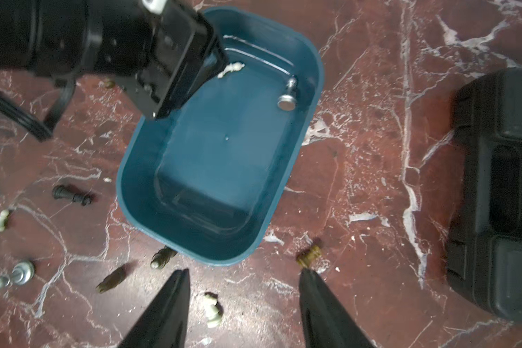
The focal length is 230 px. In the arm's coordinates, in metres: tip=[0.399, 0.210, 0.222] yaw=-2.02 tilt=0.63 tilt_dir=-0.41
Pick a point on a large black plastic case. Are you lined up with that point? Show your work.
Large black plastic case: pixel (516, 231)
Spot straight below the gripper: (248, 219)
Error right in the image ≈ 0.274 m
Error up in the image ≈ -0.004 m
Image right, in the arm's axes = (cos(yaw), sin(yaw)) = (cos(-2.02), sin(-2.02)) = (-0.434, -0.901)
Image up, in the arm's axes = (-sin(yaw), cos(yaw)) = (0.901, -0.434)
Move = error right × image right + error up × image up = 0.274 × (-0.434, -0.901) + (-0.004) × (0.901, -0.434) = (-0.123, -0.245) m
New position = tip + move = (0.399, 0.210) + (-0.123, -0.245) = (0.276, -0.035) m
Length of the move = √((-0.123)² + (-0.245)²) = 0.274 m
Lined up (within 0.02 m)? 0.274 ≥ 0.02, so no
